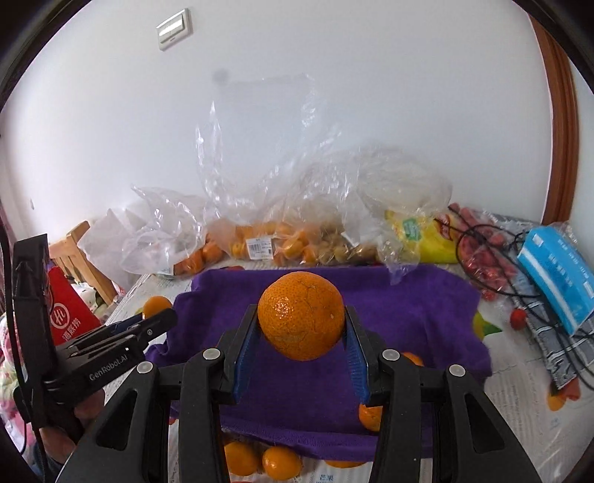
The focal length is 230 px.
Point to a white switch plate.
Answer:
[174, 34]

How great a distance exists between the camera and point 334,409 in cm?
17.4

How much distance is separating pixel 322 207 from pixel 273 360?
19.8 centimetres

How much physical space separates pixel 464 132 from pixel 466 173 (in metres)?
0.08

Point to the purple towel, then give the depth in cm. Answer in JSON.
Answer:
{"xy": [408, 316], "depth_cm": 24.0}

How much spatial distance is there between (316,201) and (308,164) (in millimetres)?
49

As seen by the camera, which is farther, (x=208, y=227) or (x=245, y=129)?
(x=208, y=227)

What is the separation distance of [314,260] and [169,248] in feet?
0.74

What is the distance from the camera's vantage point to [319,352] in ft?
0.32

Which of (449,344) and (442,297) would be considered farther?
(442,297)

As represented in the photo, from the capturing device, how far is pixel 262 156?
10.80 inches

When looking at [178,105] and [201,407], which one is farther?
[178,105]

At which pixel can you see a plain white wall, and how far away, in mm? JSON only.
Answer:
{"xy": [334, 111], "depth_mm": 332}

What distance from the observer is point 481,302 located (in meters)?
0.23

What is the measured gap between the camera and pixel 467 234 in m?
0.28

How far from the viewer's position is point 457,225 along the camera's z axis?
304mm

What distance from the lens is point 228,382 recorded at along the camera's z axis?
2.54 inches

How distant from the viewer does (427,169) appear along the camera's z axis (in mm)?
356

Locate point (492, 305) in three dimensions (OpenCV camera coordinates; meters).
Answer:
(0.251, 0.069, 0.216)

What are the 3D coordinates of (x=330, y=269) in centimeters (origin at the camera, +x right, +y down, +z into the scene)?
(3.8, 2.1, 29.1)

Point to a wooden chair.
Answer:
(80, 256)
